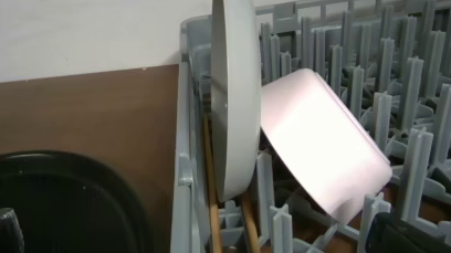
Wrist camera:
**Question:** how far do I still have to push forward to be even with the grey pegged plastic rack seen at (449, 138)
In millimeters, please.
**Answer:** It's 185 mm.

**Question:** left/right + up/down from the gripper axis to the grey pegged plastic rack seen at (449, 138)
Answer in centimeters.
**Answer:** The gripper should go 21.6 cm to the right and 8.3 cm down.

